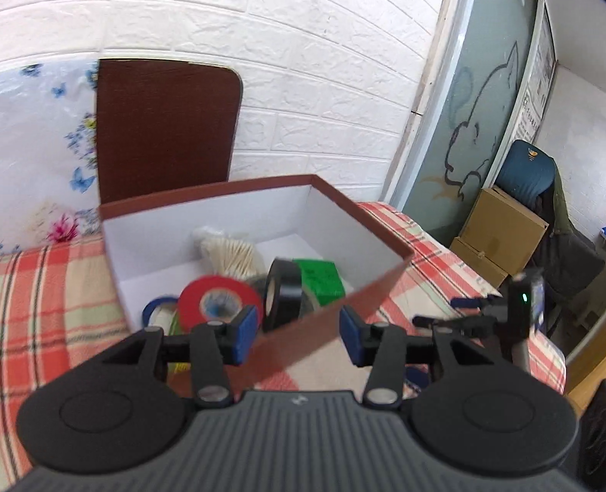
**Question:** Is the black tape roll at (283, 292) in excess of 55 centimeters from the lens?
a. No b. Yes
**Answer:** a.

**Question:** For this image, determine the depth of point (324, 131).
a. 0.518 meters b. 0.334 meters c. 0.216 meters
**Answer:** a.

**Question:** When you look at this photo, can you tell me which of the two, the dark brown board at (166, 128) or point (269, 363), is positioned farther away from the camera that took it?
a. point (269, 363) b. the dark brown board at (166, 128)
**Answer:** b.

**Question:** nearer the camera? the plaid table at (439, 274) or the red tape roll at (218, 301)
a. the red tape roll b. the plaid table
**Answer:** a.

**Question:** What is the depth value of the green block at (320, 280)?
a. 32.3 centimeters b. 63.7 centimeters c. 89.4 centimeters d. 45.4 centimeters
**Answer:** a.

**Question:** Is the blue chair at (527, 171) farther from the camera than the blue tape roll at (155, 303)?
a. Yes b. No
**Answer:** a.

